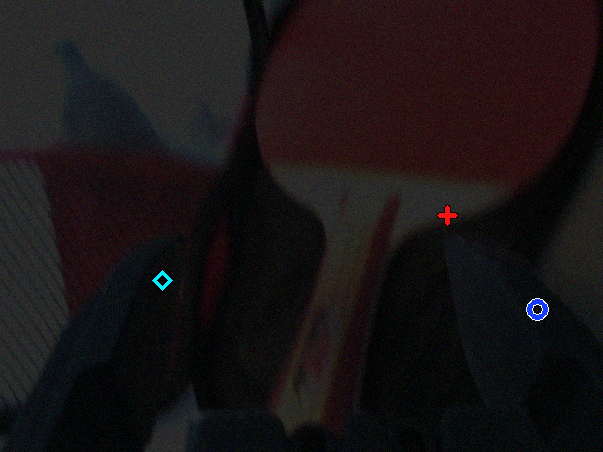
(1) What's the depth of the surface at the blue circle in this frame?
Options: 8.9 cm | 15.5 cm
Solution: 8.9 cm
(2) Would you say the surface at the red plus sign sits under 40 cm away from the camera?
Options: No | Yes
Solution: Yes
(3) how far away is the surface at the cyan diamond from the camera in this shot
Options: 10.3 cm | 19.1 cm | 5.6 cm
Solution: 10.3 cm
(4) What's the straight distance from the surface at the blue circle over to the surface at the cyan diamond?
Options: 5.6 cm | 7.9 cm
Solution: 7.9 cm
